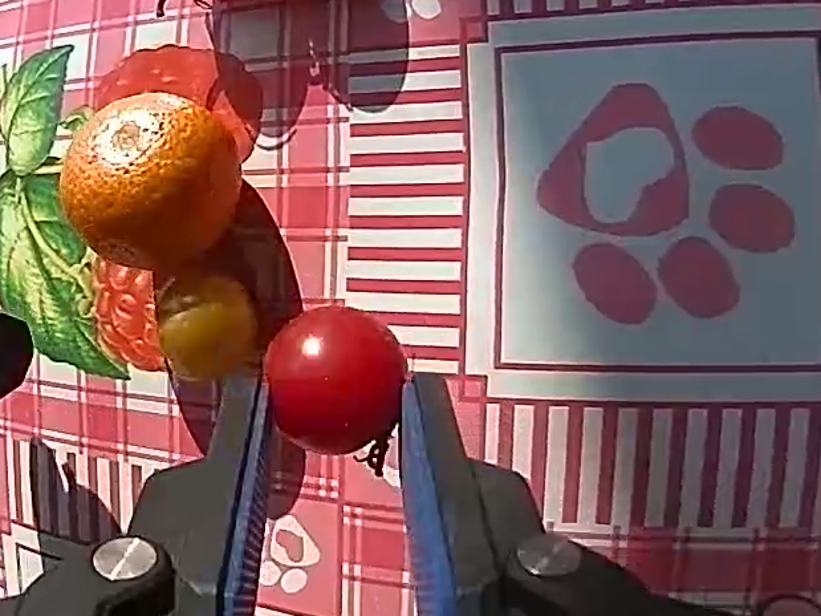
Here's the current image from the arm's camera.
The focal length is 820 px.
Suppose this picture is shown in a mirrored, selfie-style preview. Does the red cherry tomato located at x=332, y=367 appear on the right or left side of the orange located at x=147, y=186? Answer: left
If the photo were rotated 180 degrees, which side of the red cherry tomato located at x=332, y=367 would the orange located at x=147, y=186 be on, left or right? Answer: right
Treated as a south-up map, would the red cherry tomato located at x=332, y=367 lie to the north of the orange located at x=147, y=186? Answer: yes
